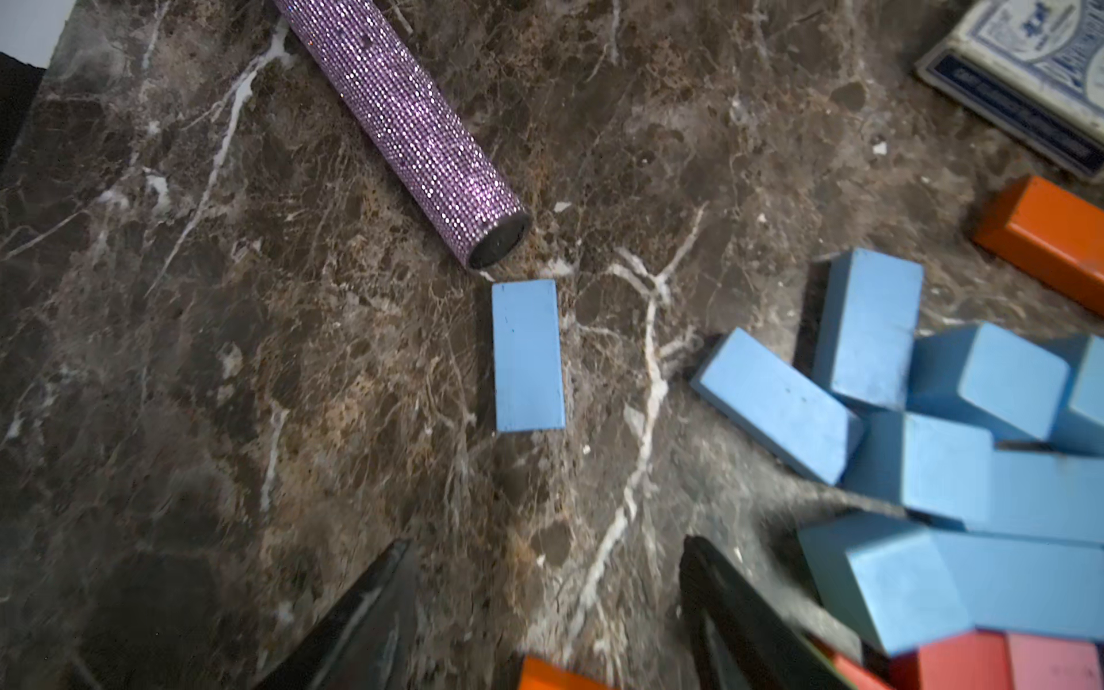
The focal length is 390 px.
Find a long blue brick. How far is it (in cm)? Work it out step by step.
Pixel: (922, 463)
Edge pixels: (913, 509), (932, 417)
Apparent span = sqrt((932 - 913)**2 + (509 - 417)**2) = 94 px
True span ~ 3.0 cm
Depth = focal length * true span / apparent span = 390 * 3.0 / 94 = 12.4 cm
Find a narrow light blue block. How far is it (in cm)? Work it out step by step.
Pixel: (523, 303)
Edge pixels: (523, 282), (531, 429)
Apparent span = sqrt((531 - 523)**2 + (429 - 282)**2) = 147 px
True span ~ 6.0 cm
Depth = focal length * true span / apparent span = 390 * 6.0 / 147 = 15.9 cm
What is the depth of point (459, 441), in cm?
17.5
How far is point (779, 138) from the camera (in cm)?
19.4
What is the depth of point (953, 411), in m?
0.142
